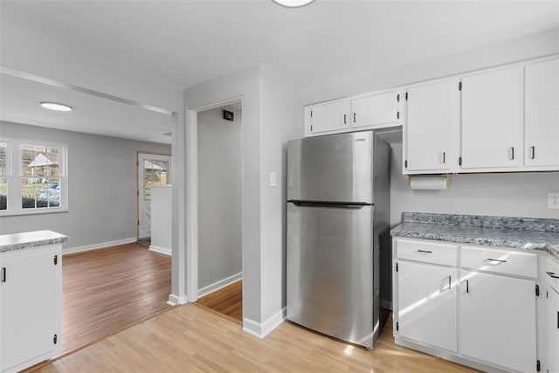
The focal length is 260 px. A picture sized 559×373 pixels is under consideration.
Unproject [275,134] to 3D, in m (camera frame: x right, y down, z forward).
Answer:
(-0.04, -0.48, 2.42)

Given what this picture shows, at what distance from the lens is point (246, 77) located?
7.68 feet

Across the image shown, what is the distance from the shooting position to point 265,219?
2299 mm

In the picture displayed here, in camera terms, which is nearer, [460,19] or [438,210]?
[460,19]

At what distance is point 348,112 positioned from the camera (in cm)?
251

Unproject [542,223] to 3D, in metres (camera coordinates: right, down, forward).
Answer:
(1.99, 0.28, 1.99)

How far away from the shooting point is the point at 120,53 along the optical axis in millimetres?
2104

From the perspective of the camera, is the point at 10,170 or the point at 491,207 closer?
the point at 491,207

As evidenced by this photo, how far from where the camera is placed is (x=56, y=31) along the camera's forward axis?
5.92ft

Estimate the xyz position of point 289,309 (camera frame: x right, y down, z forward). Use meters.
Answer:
(0.09, 1.14, 2.43)

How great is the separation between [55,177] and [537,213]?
22.2 feet

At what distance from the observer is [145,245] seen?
561cm

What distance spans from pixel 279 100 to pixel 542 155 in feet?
6.59

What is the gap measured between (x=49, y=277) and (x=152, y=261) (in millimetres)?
2717

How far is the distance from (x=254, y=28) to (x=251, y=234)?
1593 millimetres

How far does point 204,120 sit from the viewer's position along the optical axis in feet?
10.1

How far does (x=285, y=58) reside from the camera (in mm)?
2191

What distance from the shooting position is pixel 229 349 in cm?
205

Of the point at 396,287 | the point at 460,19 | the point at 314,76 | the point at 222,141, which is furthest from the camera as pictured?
the point at 222,141

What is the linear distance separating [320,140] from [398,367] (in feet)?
5.84

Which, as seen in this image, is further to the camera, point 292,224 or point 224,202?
point 224,202

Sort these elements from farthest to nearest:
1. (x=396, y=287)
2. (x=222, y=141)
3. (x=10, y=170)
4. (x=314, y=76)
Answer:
(x=10, y=170), (x=222, y=141), (x=314, y=76), (x=396, y=287)

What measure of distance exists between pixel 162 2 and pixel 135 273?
11.8 ft
